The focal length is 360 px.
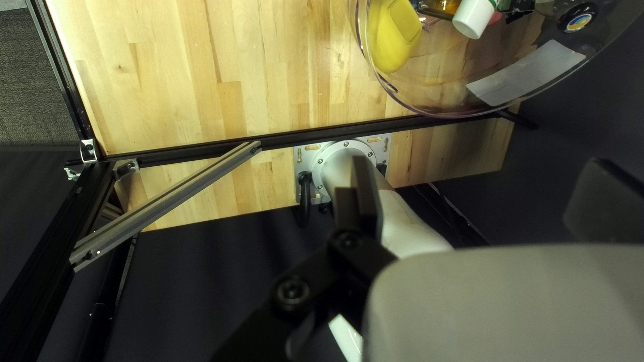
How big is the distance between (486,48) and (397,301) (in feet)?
2.176

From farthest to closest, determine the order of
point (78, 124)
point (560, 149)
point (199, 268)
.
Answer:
point (199, 268) > point (560, 149) > point (78, 124)

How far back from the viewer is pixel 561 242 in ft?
2.212

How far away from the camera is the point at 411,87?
622mm

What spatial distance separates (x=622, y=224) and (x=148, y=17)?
0.531m

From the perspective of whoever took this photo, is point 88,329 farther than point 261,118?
Yes

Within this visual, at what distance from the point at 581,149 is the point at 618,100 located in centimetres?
10.0

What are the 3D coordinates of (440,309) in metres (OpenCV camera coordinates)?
(0.023, 0.025, 0.067)

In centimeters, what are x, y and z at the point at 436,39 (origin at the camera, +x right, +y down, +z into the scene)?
(19.2, -22.9, 58.4)

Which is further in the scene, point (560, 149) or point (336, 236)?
point (560, 149)

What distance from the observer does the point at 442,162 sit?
0.735 metres

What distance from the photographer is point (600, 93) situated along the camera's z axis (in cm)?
57.8

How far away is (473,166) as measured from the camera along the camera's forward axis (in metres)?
0.765

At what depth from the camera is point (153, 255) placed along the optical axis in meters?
0.884

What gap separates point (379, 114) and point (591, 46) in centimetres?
31.0

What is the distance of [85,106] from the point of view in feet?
1.650

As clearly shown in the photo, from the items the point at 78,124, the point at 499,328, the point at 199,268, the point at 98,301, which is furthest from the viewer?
the point at 199,268

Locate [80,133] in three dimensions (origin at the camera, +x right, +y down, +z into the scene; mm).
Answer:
(-349, -66, 520)

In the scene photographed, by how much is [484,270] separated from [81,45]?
0.557 m

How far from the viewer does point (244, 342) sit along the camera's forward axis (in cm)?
8.3

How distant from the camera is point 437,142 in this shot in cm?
70.5

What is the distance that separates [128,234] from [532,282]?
1.411 feet

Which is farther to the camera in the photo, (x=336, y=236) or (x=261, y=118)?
(x=261, y=118)
